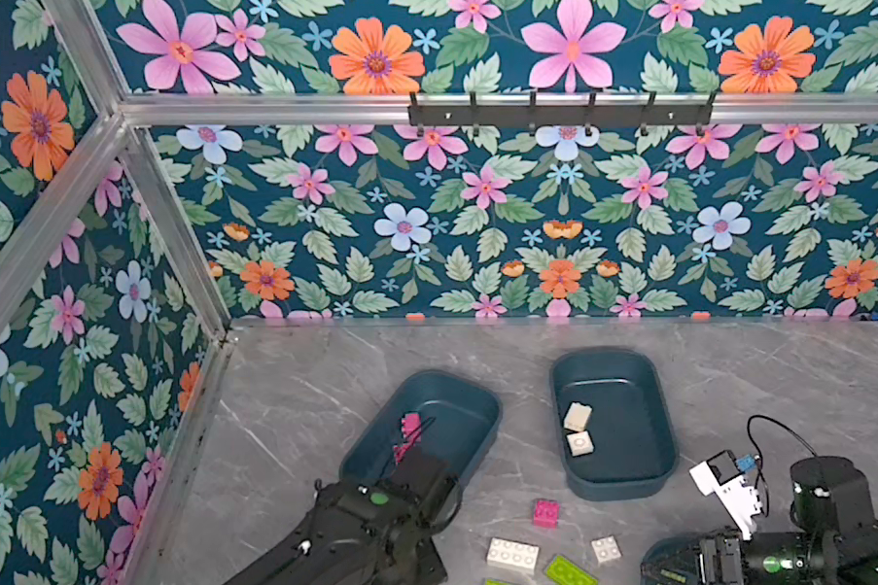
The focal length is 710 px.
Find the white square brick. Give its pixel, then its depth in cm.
(578, 414), 108.0 cm
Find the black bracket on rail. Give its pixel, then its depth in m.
(472, 114), 0.934 m
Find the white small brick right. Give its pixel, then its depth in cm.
(606, 550), 94.8 cm
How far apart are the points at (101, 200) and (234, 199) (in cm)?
18.0
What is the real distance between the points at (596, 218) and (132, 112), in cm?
66.1
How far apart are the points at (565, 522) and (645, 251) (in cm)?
46.0
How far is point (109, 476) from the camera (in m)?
0.96
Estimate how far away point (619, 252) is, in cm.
115.5
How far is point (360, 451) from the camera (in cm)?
98.1
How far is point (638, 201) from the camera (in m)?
1.08
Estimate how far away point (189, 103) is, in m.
0.94
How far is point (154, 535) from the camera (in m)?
1.02
